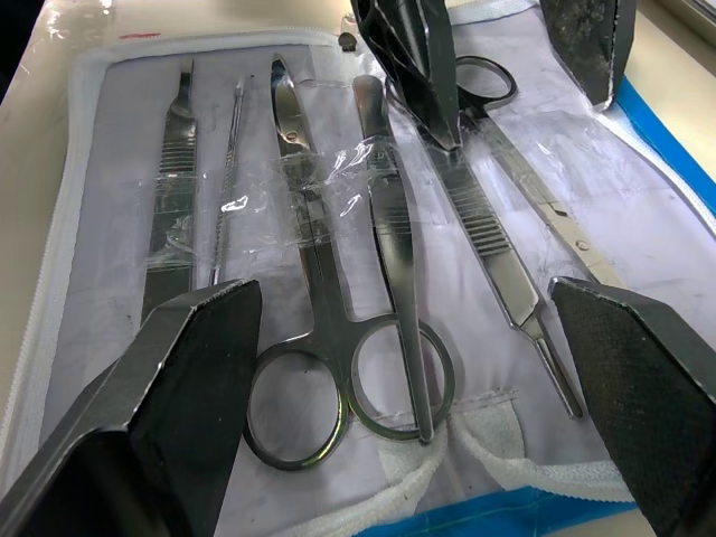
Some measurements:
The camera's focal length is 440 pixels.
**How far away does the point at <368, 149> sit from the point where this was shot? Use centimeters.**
Around 12.7 centimeters.

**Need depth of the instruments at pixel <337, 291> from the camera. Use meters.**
About 0.106 meters.

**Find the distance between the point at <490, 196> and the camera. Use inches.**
The point at <490, 196> sits about 4.9 inches away.

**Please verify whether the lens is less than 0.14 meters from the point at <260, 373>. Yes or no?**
yes

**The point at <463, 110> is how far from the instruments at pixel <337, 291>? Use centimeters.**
Just about 7.8 centimeters.

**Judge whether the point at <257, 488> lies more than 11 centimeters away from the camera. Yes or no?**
no

